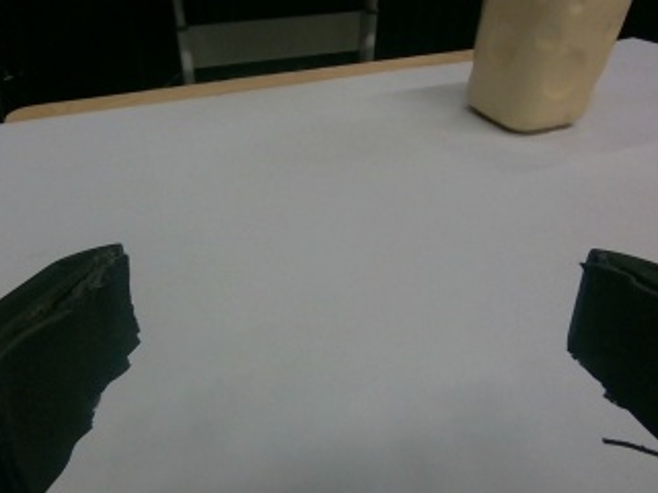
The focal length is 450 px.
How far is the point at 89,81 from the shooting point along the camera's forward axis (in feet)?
4.873

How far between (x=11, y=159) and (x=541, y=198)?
0.379m

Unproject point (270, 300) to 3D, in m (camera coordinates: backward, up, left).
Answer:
(-0.218, -0.027, 0.029)

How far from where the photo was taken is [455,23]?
2.401m

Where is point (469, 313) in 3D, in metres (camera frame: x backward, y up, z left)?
(-0.218, -0.032, -0.068)

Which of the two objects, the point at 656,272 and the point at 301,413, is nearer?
the point at 656,272

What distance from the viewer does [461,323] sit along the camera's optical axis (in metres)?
0.213

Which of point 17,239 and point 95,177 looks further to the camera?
point 95,177

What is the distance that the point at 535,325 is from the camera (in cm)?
21.4

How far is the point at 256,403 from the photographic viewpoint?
17.4 centimetres

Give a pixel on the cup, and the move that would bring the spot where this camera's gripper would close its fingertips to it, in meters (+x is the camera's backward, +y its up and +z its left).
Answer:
(539, 62), offset (-0.228, 0.145, -0.153)

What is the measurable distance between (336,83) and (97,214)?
0.293 metres

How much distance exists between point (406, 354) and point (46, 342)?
0.519 feet

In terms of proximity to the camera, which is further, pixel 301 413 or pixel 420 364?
pixel 420 364

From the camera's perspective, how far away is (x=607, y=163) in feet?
1.144

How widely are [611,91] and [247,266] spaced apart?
1.471 feet

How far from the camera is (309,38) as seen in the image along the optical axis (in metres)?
1.758

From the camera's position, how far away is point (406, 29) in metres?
2.287
